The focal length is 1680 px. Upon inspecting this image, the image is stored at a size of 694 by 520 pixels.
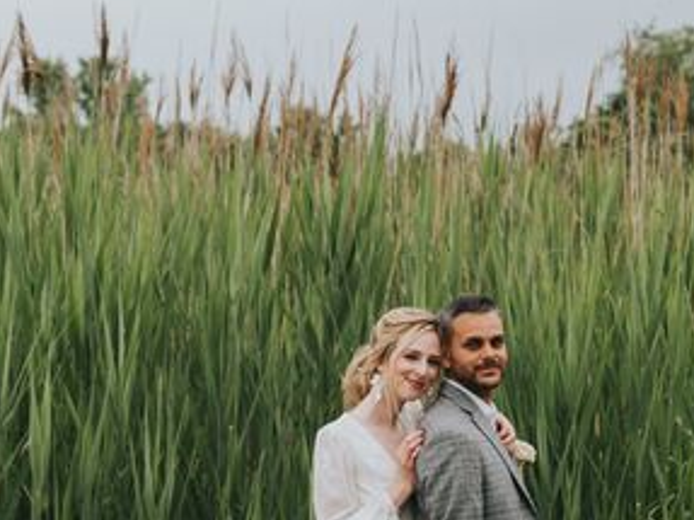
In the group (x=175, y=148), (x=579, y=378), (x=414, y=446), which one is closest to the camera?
(x=414, y=446)

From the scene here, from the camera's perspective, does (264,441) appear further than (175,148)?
No

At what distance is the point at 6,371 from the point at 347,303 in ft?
3.36

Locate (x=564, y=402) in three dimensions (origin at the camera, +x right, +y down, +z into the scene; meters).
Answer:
(0.62, 0.41, 4.76)

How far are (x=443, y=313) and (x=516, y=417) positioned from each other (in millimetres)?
798

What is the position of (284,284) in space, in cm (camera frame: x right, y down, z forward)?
(-19, 7, 517)

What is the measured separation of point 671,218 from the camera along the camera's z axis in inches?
220

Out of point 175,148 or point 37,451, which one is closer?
point 37,451

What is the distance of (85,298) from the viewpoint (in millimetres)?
5056

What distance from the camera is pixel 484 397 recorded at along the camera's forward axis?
4.24 metres

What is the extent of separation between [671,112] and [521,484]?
267 cm

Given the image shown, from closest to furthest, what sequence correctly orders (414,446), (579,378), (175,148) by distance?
(414,446) → (579,378) → (175,148)

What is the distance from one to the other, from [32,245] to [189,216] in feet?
1.64

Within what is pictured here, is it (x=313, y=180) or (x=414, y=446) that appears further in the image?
(x=313, y=180)

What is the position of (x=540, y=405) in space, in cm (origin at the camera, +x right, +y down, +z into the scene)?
(54, 41, 468)

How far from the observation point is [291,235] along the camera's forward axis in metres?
5.24

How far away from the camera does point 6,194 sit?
222 inches

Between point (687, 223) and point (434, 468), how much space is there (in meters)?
2.03

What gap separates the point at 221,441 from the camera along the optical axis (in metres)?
4.84

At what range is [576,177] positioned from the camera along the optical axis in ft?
20.0

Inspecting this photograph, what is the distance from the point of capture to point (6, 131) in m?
6.05

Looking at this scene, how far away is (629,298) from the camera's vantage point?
16.5ft

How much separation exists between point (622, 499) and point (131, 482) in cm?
142
